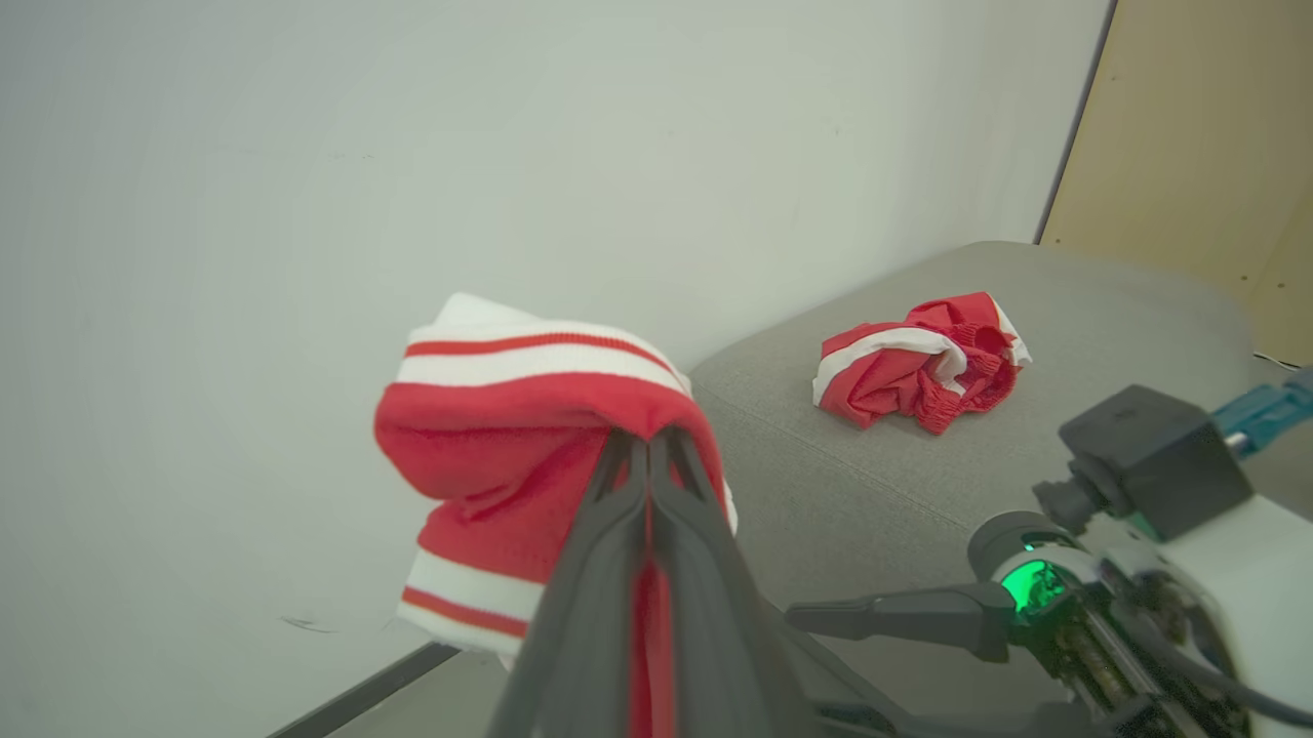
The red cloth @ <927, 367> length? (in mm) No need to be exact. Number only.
210

